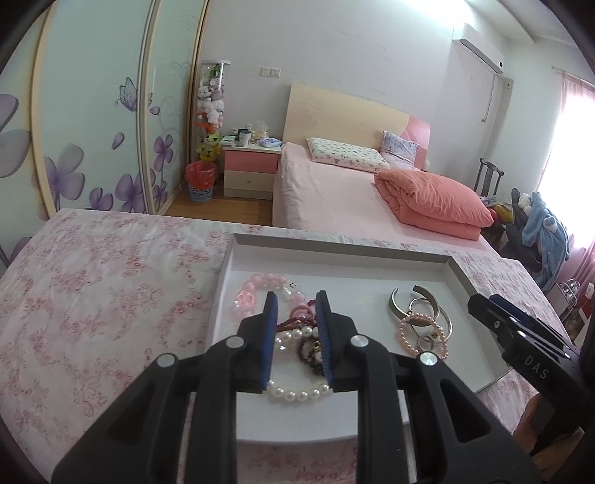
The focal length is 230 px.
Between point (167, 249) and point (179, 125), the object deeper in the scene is point (179, 125).
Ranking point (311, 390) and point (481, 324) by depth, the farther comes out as point (481, 324).
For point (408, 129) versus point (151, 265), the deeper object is point (408, 129).
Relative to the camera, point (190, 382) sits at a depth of 61 millimeters.
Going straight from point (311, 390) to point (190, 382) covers 129 millimeters.
